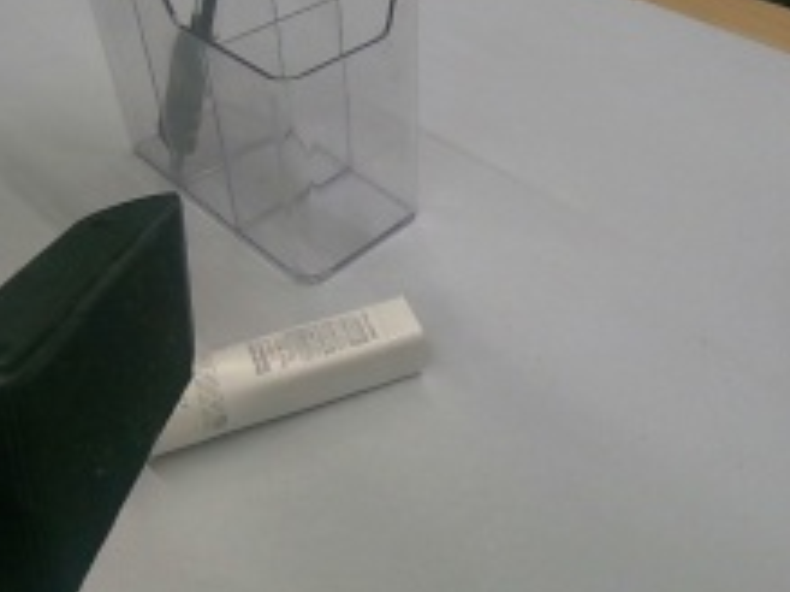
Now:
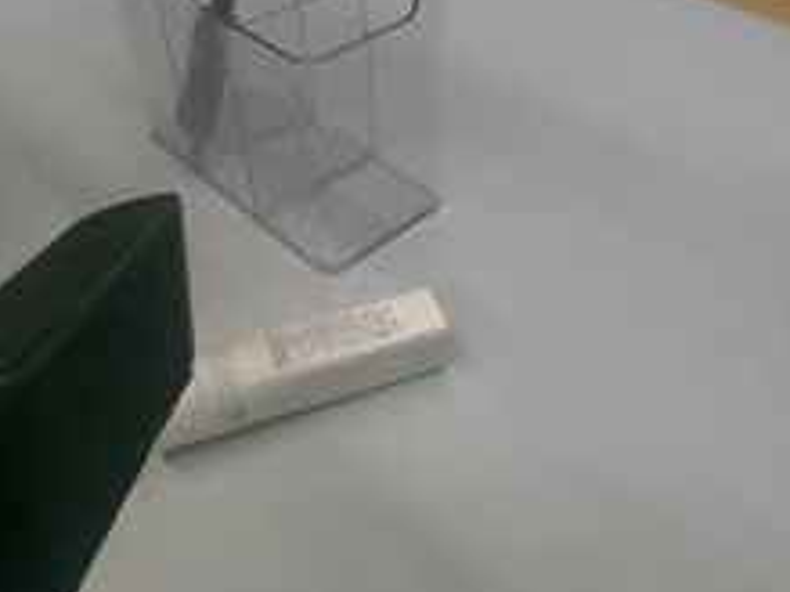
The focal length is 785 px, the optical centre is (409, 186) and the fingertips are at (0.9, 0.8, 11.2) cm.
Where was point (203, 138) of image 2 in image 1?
[184, 153]
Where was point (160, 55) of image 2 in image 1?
[141, 73]
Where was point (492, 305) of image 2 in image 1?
[467, 311]
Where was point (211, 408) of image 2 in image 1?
[194, 415]
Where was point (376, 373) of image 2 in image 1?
[354, 380]
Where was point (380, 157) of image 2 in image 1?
[357, 169]
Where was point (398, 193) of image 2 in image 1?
[375, 204]
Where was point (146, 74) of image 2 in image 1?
[127, 90]
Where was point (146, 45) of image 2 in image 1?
[127, 62]
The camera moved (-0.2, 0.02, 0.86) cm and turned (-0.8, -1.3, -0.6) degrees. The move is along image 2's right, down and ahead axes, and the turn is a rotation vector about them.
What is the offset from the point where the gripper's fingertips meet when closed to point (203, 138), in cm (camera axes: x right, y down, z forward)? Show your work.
In image 1: (184, 153)
Lens distortion: small
Without the rotation = (184, 153) rotated by (0.8, 1.3, 0.6) degrees = (203, 140)
Parallax in y = 140 - 138 = 2 px, too small to triangulate
Depth ~ 29.6 cm
Right of the camera = (x - centre x) * depth / focal length = (203 - 409) * 29.6 / 785 = -7.8 cm
Down from the camera = (y - centre y) * depth / focal length = (138 - 186) * 29.6 / 785 = -1.8 cm
Offset = (right, down, depth) - fingertips = (-7.8, -1.8, 29.6) - (0.9, 0.8, 11.2) = (-8.7, -2.6, 18.4) cm
Between the fingers? no
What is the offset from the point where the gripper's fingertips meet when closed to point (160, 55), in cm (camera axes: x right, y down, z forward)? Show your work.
In image 1: (141, 73)
Lens distortion: small
Without the rotation = (141, 73) rotated by (0.8, 1.3, 0.6) degrees = (161, 60)
Parallax in y = 60 - 55 = 5 px, too small to triangulate
Depth ~ 29.1 cm
Right of the camera = (x - centre x) * depth / focal length = (160 - 409) * 29.1 / 785 = -9.2 cm
Down from the camera = (y - centre y) * depth / focal length = (55 - 186) * 29.1 / 785 = -4.9 cm
Offset = (right, down, depth) - fingertips = (-9.2, -4.9, 29.1) - (0.9, 0.8, 11.2) = (-10.1, -5.7, 17.9) cm
Between the fingers? no
